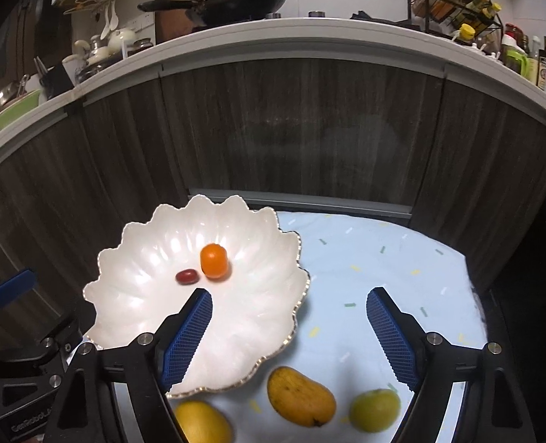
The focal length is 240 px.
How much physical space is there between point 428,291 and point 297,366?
0.657ft

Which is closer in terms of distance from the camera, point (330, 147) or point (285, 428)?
point (285, 428)

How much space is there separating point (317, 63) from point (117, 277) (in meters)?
0.471

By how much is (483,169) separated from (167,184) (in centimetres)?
80.7

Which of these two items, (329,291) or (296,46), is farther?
(296,46)

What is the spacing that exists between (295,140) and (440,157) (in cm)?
31.2

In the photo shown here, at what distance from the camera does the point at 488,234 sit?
455 millimetres

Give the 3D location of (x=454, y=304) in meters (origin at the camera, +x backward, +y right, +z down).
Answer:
(-0.232, 0.243, 0.112)

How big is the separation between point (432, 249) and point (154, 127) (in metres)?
0.641

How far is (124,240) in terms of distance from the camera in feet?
0.982

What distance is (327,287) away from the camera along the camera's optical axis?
0.961 feet

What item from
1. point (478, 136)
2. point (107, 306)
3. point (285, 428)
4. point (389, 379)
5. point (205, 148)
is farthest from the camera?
point (205, 148)

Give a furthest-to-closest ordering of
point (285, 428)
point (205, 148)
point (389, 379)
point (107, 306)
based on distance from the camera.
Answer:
point (205, 148) → point (107, 306) → point (389, 379) → point (285, 428)

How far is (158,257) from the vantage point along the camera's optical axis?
325mm

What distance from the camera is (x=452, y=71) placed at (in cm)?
27.0

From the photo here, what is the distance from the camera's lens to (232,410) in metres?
0.180

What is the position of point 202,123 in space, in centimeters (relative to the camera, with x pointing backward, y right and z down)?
(-47.3, -15.9, -21.7)

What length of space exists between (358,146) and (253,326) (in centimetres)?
38.0

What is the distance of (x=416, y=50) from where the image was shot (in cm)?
26.1

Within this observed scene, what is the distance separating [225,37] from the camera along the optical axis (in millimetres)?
323

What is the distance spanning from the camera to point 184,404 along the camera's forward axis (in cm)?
15.6

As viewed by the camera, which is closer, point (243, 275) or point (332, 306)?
point (332, 306)

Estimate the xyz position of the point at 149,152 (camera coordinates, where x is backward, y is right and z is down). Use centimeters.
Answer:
(-55.2, -33.4, -18.6)
